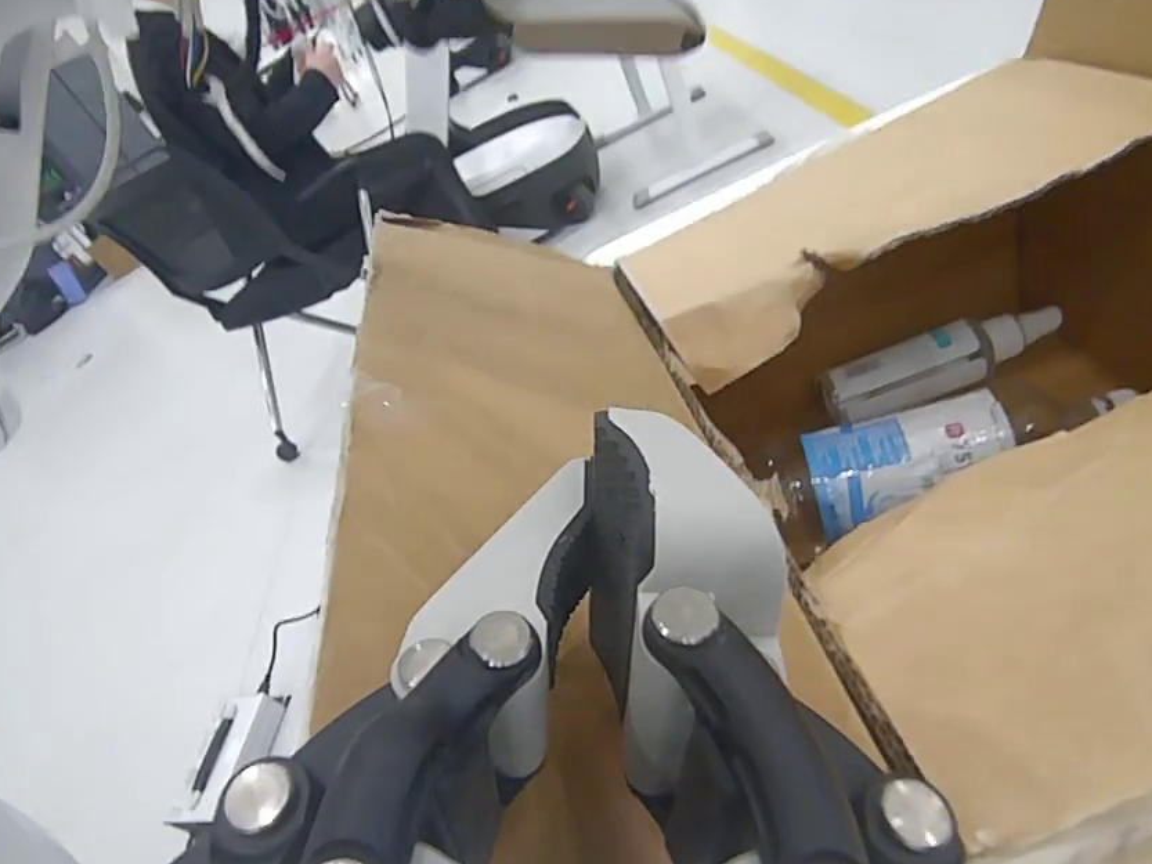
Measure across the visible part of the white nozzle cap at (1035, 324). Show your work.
Physical span ≈ 4.2 cm
Endpoints: (991, 342), (1061, 314)
Span in the image = √((1061 - 991)² + (342 - 314)²) = 75 px
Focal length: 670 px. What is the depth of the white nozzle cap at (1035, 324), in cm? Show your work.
Distance from the camera = focal length · physical span / span in the image = 670 · 4.2 / 75 = 37.5 cm
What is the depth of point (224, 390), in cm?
240.2
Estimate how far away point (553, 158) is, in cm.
201.5
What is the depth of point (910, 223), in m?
0.250
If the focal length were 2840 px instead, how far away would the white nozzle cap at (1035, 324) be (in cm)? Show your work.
Distance from the camera = focal length · physical span / span in the image = 2840 · 4.2 / 75 = 159.0 cm
